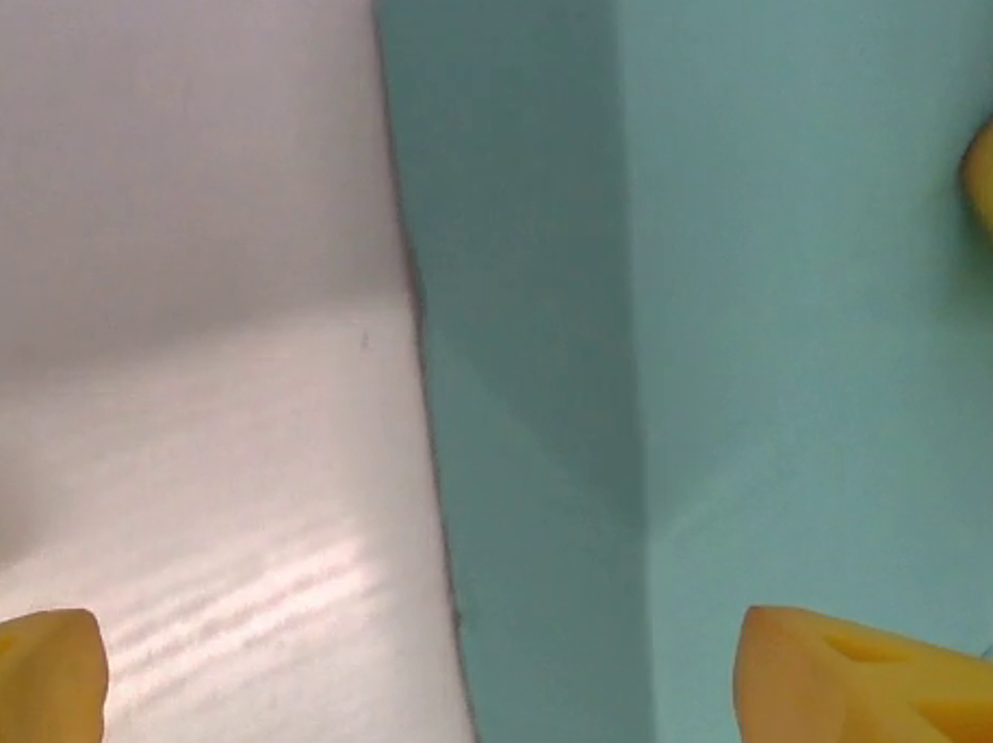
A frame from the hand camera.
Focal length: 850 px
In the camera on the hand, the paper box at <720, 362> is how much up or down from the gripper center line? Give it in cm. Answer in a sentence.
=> From the hand camera's perspective, the paper box at <720, 362> is offset from the gripper centerline by 2.4 centimetres up.
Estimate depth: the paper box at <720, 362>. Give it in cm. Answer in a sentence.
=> The camera sees the paper box at <720, 362> at a depth of 10.4 centimetres.
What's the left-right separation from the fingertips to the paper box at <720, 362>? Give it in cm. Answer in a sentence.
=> Centering the tool tip on the paper box at <720, 362> calls for a sideways translation of 3.9 centimetres to the right.
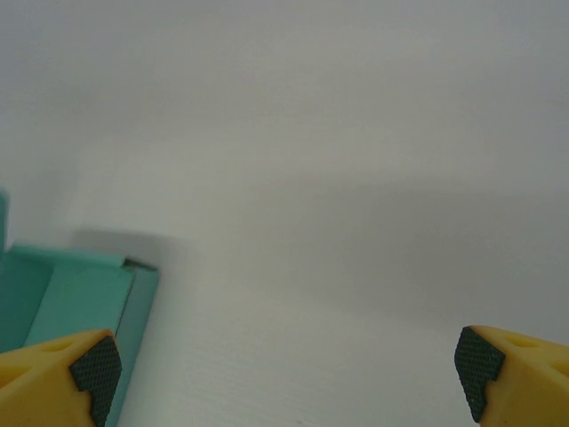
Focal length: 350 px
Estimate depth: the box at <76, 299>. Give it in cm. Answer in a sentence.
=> The camera sees the box at <76, 299> at a depth of 27.1 centimetres.
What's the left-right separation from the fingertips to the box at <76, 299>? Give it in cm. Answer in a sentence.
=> Centering the tool tip on the box at <76, 299> calls for a sideways translation of 16.7 centimetres to the left.
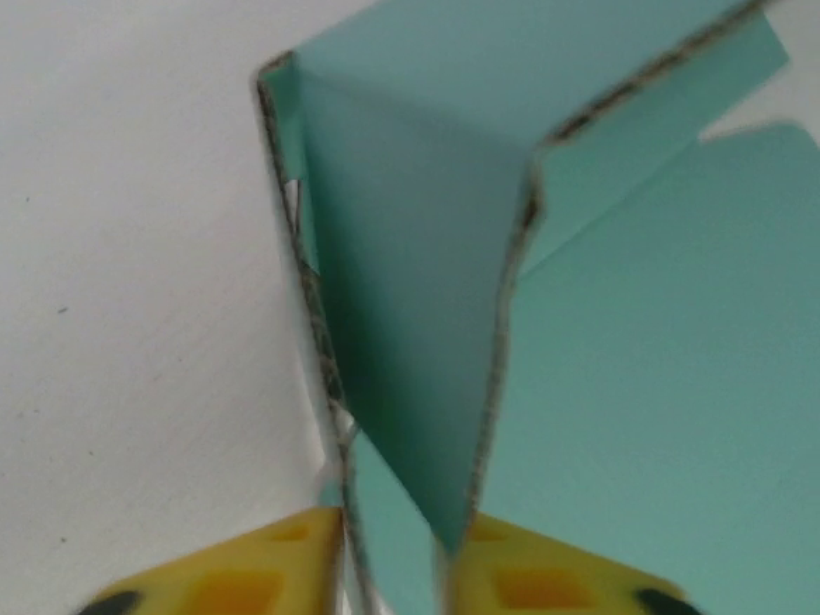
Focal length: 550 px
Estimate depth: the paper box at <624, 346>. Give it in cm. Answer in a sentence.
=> The camera sees the paper box at <624, 346> at a depth of 16.2 centimetres.
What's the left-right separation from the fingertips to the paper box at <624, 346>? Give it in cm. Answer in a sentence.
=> Centering the tool tip on the paper box at <624, 346> calls for a sideways translation of 7.3 centimetres to the right.
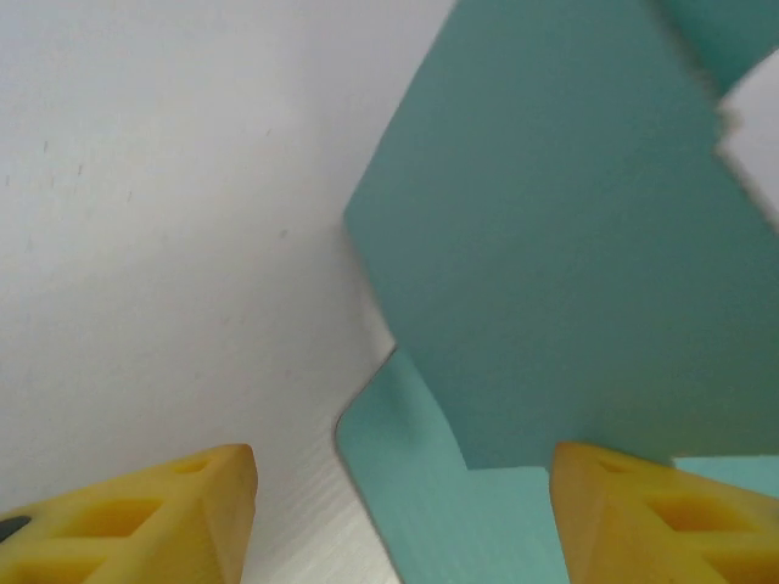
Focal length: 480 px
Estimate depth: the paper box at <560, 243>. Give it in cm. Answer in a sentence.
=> The camera sees the paper box at <560, 243> at a depth of 8.0 centimetres.
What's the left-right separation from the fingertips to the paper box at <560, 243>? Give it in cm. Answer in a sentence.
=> Centering the tool tip on the paper box at <560, 243> calls for a sideways translation of 2.7 centimetres to the right.
